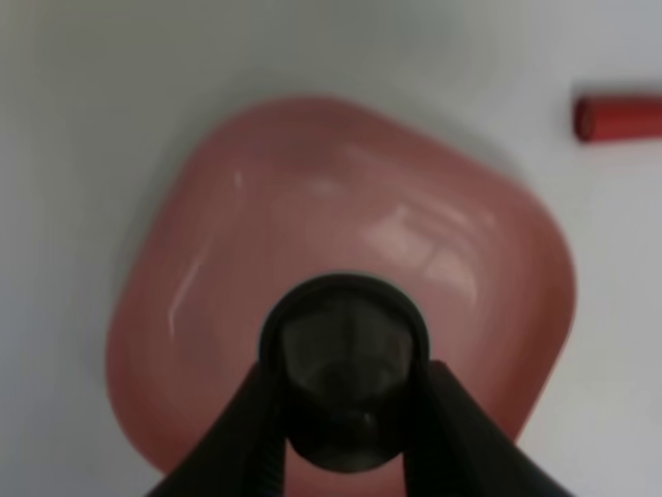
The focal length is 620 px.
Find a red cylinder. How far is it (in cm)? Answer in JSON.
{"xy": [619, 116], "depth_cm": 20.3}
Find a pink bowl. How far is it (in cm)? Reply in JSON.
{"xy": [310, 206], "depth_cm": 20.6}
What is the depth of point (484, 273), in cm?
21.0
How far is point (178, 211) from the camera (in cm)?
20.4
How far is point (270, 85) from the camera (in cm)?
20.3
